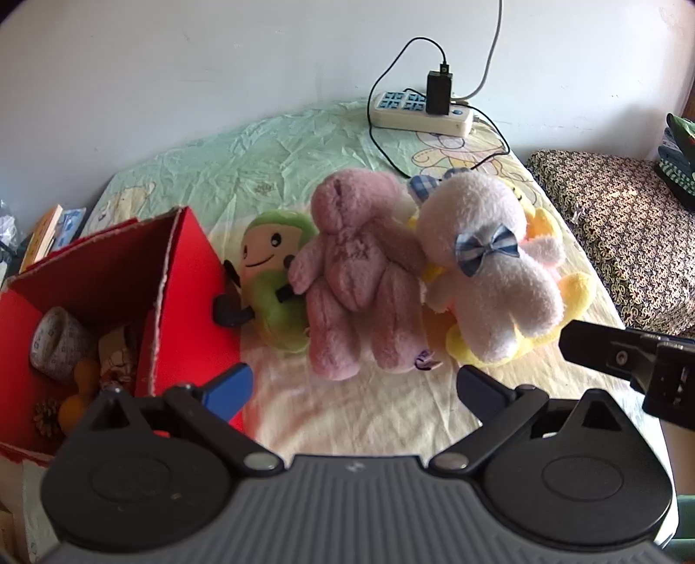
Prompt: Give the pixel coordinates of a pink bear.
Response: 352,278

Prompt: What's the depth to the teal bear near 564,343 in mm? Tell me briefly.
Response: I don't see a teal bear.

Prompt: Depth reading at the point at 355,384 in mm? Tell me briefly.
Response: The depth of the point at 355,384 is 261 mm.

